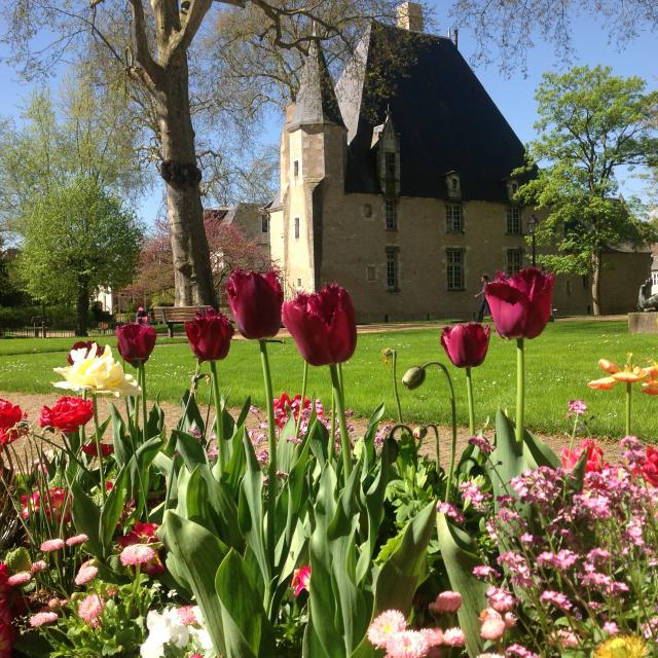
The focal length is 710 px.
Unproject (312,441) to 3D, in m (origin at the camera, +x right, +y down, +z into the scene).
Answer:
(-0.06, 0.39, 2.48)

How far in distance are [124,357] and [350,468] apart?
4.03 feet

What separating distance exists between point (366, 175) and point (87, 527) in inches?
1567

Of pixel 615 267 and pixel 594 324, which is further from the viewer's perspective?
pixel 615 267

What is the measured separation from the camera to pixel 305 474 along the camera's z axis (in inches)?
86.2

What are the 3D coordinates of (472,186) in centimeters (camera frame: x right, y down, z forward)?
(902, -895, 4456)

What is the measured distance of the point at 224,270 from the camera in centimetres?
4656

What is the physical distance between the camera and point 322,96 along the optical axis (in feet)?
124

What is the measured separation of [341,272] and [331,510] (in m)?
38.5

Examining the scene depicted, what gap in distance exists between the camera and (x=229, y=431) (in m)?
2.71

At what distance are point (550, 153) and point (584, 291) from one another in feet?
45.2

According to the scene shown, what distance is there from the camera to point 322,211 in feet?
128

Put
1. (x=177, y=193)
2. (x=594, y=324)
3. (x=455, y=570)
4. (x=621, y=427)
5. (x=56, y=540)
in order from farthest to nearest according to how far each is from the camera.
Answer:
(x=594, y=324), (x=177, y=193), (x=621, y=427), (x=56, y=540), (x=455, y=570)

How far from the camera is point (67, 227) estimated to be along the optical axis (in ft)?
124

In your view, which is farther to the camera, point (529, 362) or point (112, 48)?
point (112, 48)

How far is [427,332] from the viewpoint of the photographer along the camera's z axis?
23.0 meters

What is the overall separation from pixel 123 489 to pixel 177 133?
16.8 m

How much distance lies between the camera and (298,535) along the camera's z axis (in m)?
1.98

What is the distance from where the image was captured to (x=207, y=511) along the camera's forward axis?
6.46ft

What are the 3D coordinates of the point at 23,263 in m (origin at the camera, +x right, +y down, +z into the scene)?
(-16.75, -3.57, 38.81)

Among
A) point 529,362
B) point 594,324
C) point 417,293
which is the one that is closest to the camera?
point 529,362

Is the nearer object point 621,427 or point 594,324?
point 621,427

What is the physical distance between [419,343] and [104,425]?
14.3 m
